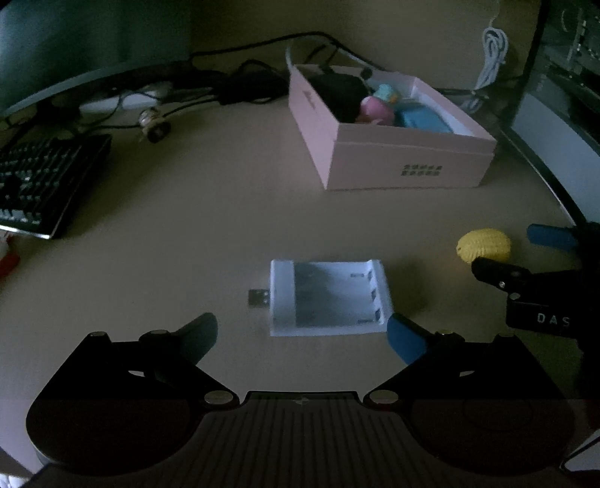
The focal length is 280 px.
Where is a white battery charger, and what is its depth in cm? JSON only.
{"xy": [330, 297], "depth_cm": 17.2}
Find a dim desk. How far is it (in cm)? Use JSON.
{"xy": [210, 210], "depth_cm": 22.5}
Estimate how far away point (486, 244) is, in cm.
19.1
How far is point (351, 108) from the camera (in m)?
0.289
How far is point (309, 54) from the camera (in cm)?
37.7
